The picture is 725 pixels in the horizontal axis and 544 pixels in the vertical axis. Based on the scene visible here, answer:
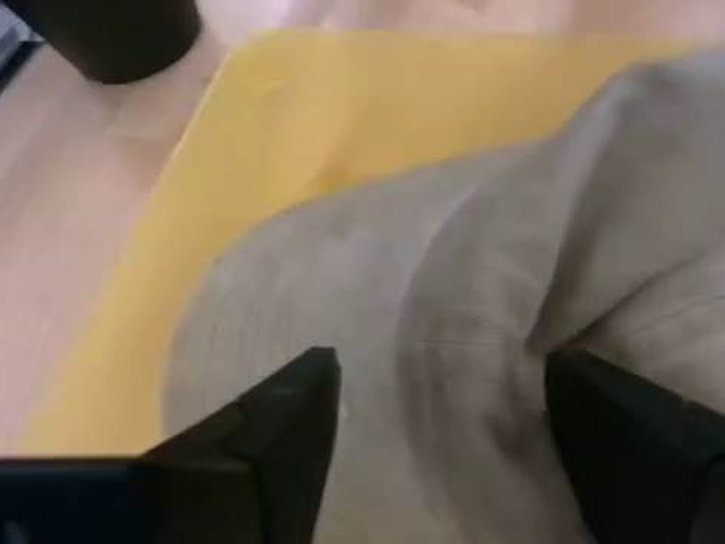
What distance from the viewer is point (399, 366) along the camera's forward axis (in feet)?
0.33

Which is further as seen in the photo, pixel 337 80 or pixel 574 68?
pixel 337 80

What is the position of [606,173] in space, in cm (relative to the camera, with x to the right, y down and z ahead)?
(5.0, -2.0, 9.5)

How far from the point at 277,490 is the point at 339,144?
0.536ft

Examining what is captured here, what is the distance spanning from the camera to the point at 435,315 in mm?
99

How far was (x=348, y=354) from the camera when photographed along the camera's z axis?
0.11m

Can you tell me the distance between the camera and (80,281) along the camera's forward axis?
0.661 feet

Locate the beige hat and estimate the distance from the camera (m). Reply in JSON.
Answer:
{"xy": [542, 302], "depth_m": 0.092}

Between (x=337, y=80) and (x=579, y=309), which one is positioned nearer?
(x=579, y=309)

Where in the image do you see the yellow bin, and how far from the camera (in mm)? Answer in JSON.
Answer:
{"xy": [301, 135], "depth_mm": 213}

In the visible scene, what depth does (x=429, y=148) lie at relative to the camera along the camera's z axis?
0.19 metres

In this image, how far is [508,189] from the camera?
0.10m

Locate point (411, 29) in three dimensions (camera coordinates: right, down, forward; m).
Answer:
(0.023, -0.114, 0.226)

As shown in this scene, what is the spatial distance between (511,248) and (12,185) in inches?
9.58

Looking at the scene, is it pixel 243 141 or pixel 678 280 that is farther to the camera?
pixel 243 141

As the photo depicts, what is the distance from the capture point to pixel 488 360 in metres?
0.09

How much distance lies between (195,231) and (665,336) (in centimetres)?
17.1

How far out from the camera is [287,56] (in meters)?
0.23

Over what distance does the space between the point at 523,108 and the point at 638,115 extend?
97 millimetres
